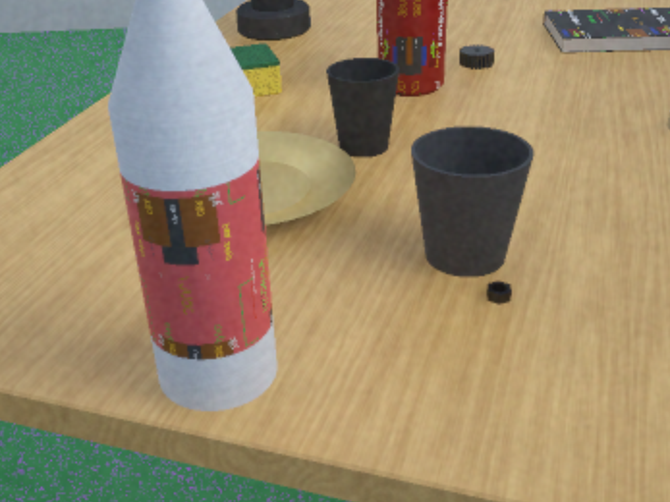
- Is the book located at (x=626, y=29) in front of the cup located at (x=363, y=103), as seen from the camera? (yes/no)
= no
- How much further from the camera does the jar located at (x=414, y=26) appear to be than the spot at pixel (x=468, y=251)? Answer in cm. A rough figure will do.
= 28
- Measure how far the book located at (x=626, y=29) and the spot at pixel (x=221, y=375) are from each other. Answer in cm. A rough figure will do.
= 80
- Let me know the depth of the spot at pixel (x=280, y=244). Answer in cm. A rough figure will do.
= 66
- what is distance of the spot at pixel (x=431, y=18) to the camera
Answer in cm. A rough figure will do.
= 87
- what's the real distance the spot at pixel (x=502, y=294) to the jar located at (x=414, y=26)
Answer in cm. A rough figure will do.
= 41
